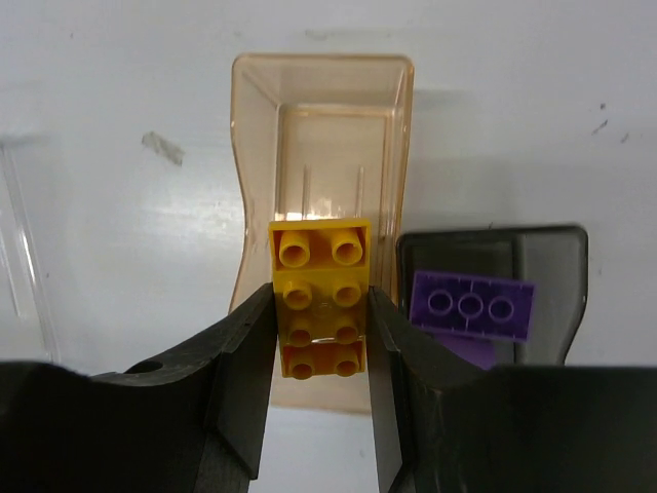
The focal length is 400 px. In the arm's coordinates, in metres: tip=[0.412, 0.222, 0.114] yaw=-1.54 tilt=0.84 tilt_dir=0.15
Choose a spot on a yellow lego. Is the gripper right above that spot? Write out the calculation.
Yellow lego: pixel (320, 257)
Spot straight below the gripper: (321, 295)
Error right in the image ≈ 0.003 m
Error up in the image ≈ 0.016 m
Image right, in the arm's axes = (cos(yaw), sin(yaw)) = (cos(-1.54), sin(-1.54)) = (0.031, -1.000)
Image up, in the arm's axes = (-sin(yaw), cos(yaw)) = (1.000, 0.031)
Move = error right × image right + error up × image up = 0.003 × (0.031, -1.000) + 0.016 × (1.000, 0.031) = (0.016, -0.003) m
New position = tip + move = (0.412, 0.222) + (0.016, -0.003) = (0.428, 0.219) m
Length of the move = √(0.016² + (-0.003)²) = 0.016 m
Lined up (within 0.02 m)? 0.016 < 0.02, so yes
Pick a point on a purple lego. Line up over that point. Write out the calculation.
Purple lego: pixel (450, 303)
Spot straight below the gripper: (321, 295)
Error right in the image ≈ 0.056 m
Error up in the image ≈ -0.015 m
Image right, in the arm's axes = (cos(yaw), sin(yaw)) = (cos(-1.54), sin(-1.54)) = (0.031, -1.000)
Image up, in the arm's axes = (-sin(yaw), cos(yaw)) = (1.000, 0.031)
Move = error right × image right + error up × image up = 0.056 × (0.031, -1.000) + (-0.015) × (1.000, 0.031) = (-0.013, -0.056) m
New position = tip + move = (0.412, 0.222) + (-0.013, -0.056) = (0.399, 0.166) m
Length of the move = √((-0.013)² + (-0.056)²) = 0.057 m
Lined up already (within 0.02 m)? 0.057 ≥ 0.02, so no
